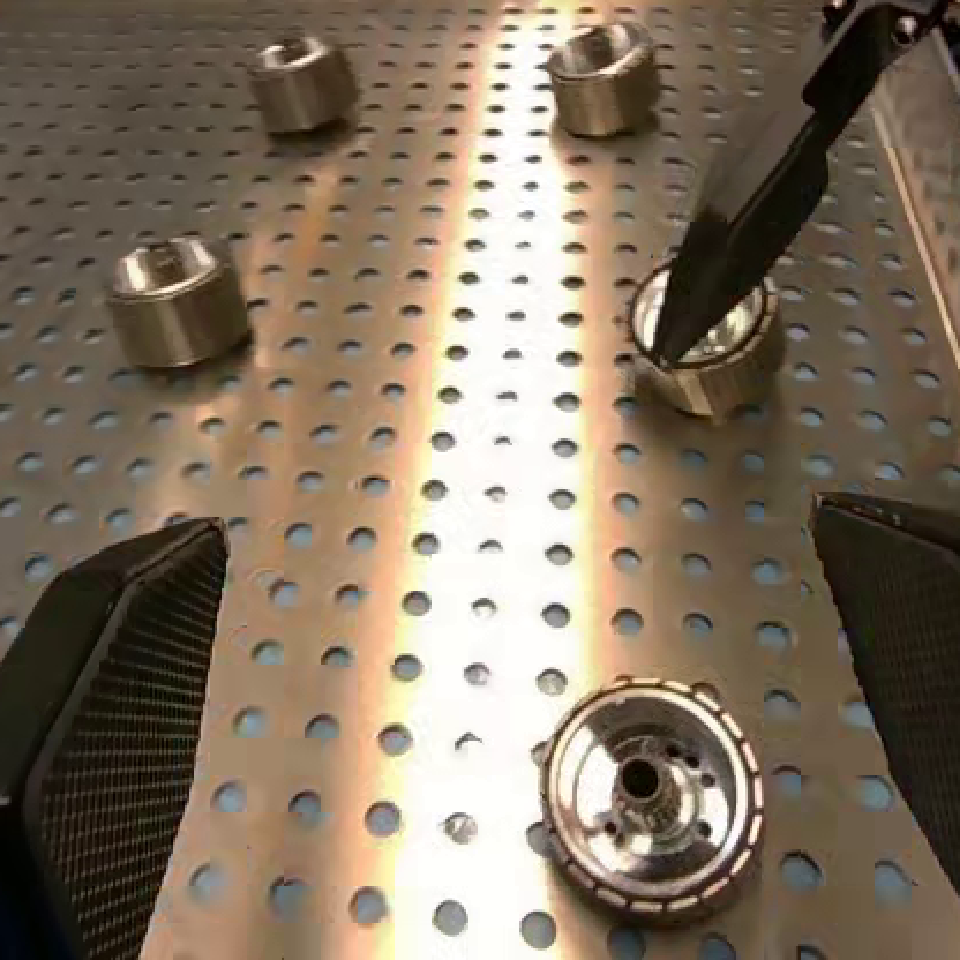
width of the metal roller at column 603, row 70: 35 millimetres.
